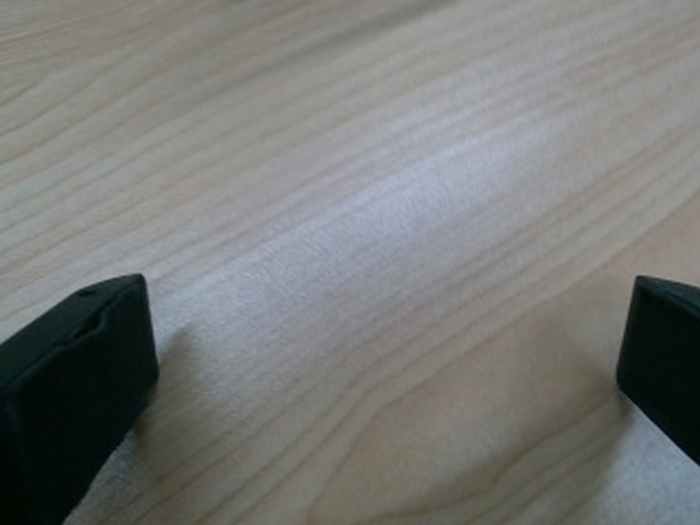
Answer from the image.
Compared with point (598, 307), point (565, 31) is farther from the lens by 4 cm.
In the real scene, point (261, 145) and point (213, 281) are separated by 4 cm, point to point.
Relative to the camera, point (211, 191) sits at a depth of 11 cm.
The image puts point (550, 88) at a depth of 13 cm.
